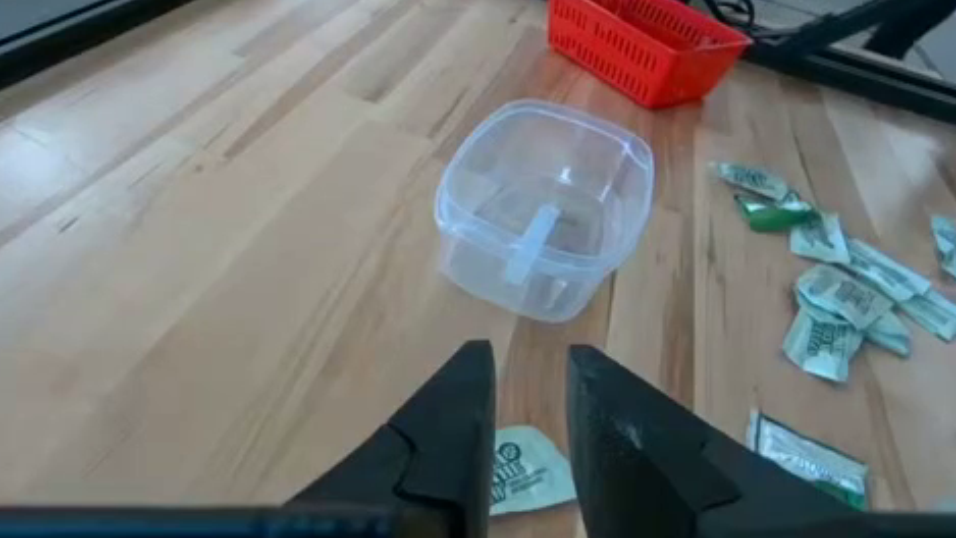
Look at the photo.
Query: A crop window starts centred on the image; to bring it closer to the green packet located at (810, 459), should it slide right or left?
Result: Right.
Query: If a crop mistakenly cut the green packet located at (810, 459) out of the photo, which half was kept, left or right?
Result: Left.
